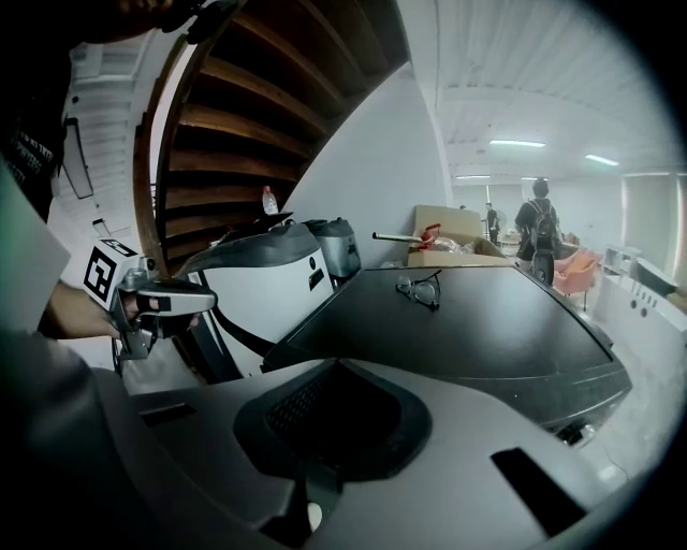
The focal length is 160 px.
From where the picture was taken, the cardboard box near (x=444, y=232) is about 1.14 metres away.
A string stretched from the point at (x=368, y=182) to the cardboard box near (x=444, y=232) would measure 0.80 metres.
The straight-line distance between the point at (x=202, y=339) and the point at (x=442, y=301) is 0.90 metres.
